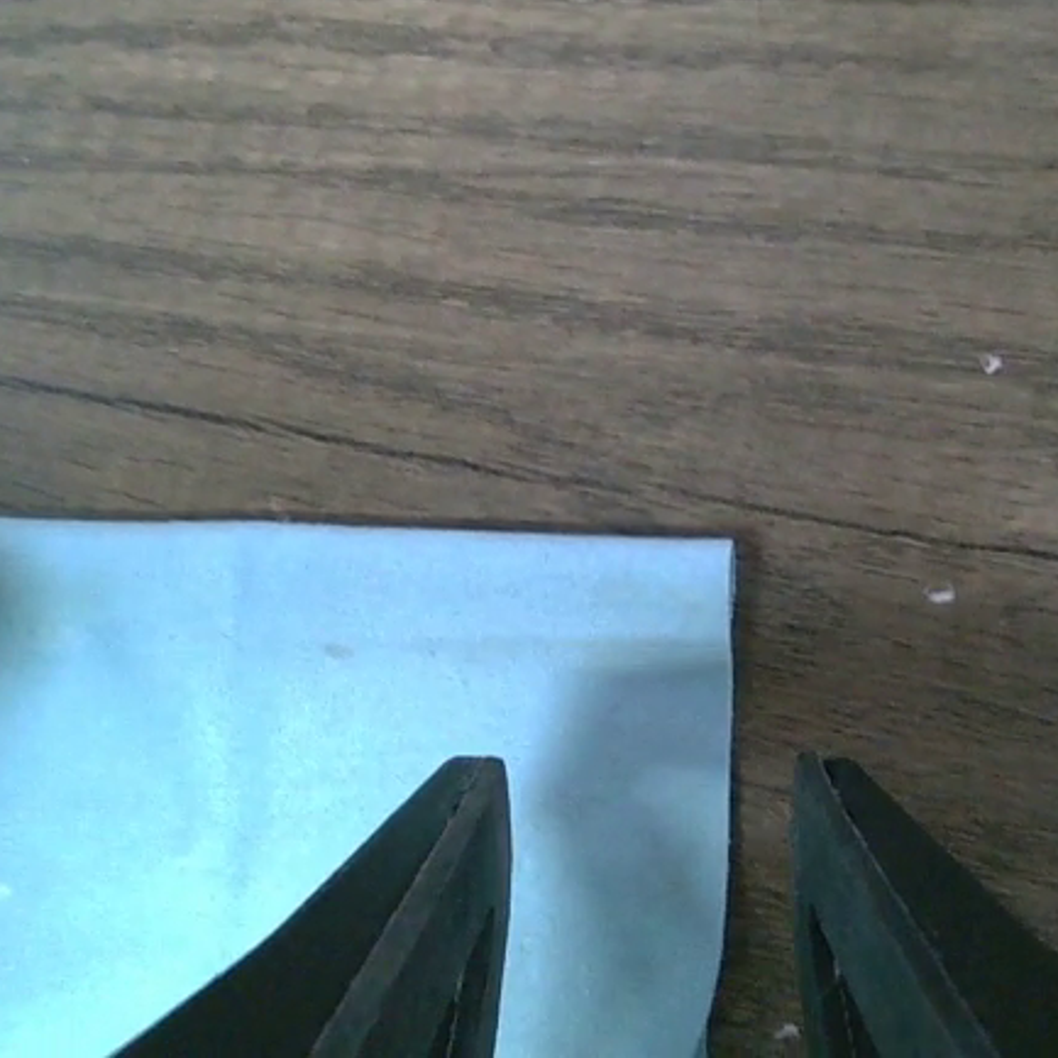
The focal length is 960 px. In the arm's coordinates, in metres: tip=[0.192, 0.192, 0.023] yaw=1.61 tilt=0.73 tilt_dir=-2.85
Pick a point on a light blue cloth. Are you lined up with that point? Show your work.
Light blue cloth: at (135, 729)
Where the gripper would land, going straight down: (672, 806)
Error right in the image ≈ -0.071 m
Error up in the image ≈ 0.008 m
Image right, in the arm's axes = (cos(yaw), sin(yaw)) = (cos(1.61), sin(1.61)) = (-0.039, 0.999)
Image up, in the arm's axes = (-sin(yaw), cos(yaw)) = (-0.999, -0.039)
Move = error right · image right + error up · image up = -0.071 · (-0.039, 0.999) + 0.008 · (-0.999, -0.039) = (-0.005, -0.071) m
Target = tip + move = (0.192, 0.192) + (-0.005, -0.071) = (0.187, 0.121) m
Distance to move = √((-0.005)² + (-0.071)²) = 0.071 m
Lined up (within 0.02 m)? 0.071 ≥ 0.02, so no
